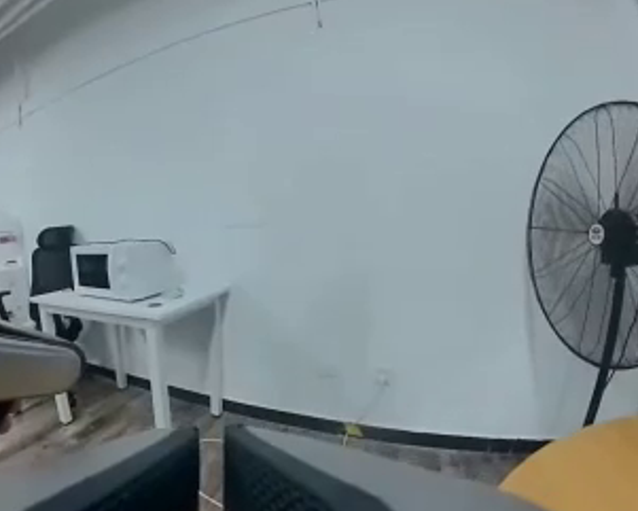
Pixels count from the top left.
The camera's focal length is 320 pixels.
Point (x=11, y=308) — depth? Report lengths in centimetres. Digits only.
173
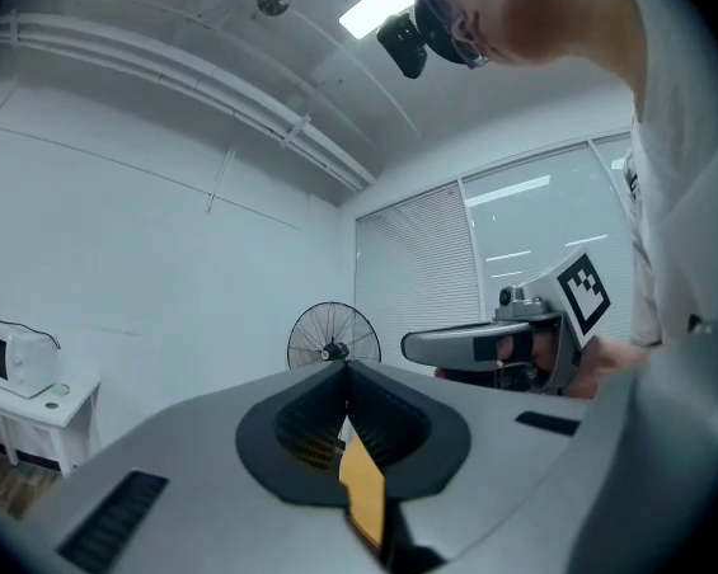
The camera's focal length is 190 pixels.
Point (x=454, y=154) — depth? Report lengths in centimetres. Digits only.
136
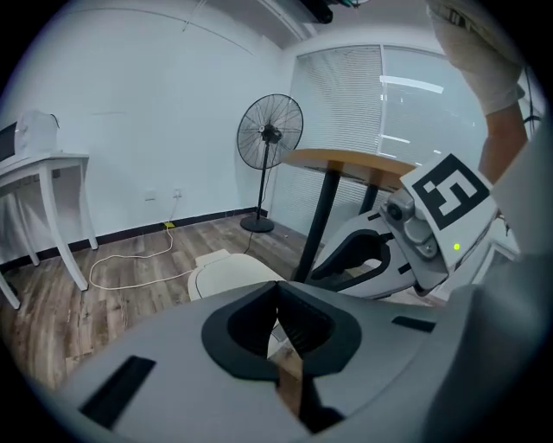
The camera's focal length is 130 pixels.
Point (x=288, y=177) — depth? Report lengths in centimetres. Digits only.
157
